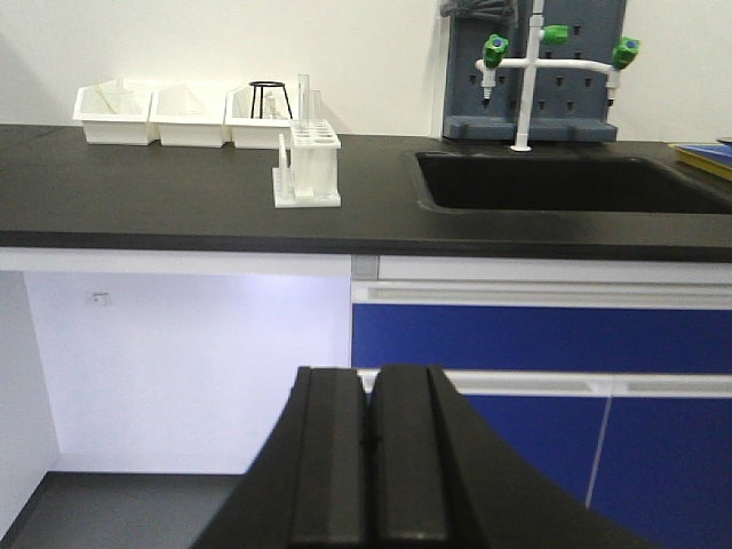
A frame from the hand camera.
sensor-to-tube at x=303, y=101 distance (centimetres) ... 94.8
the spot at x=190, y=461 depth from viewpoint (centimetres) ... 131.2
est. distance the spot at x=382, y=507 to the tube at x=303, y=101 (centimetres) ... 92.2
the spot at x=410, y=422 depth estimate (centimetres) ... 9.9
